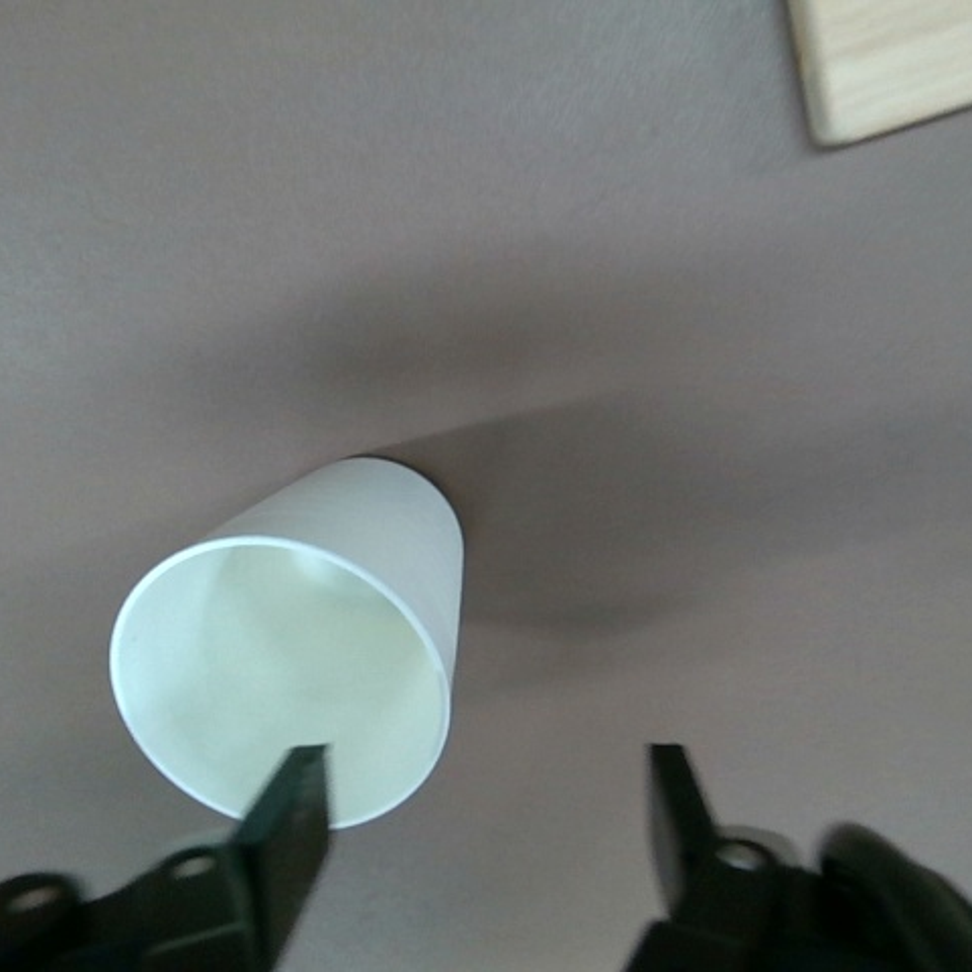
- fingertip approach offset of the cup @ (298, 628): 7.5 cm.
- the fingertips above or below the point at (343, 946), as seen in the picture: Above.
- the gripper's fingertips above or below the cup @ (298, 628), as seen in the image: Below.
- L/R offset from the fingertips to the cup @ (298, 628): 6.0 cm left.
